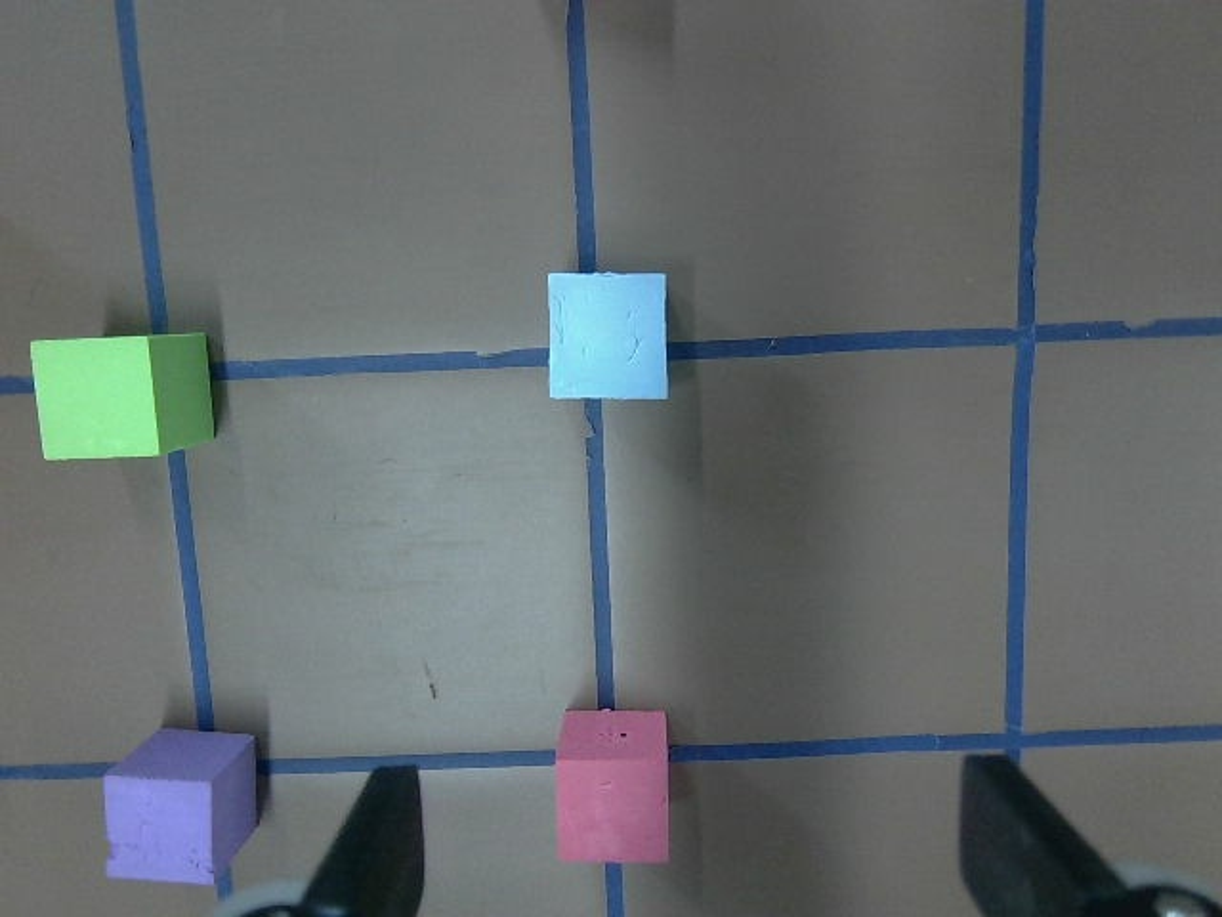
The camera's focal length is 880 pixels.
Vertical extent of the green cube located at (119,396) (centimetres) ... 6.1
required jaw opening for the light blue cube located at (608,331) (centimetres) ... 5.9
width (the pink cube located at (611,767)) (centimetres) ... 6.1
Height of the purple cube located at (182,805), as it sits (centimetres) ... 5.6
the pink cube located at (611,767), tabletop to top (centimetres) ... 5.0
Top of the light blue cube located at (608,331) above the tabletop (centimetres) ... 4.4
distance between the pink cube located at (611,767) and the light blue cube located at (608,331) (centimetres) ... 23.5
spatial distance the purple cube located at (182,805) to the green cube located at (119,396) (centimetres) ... 22.7
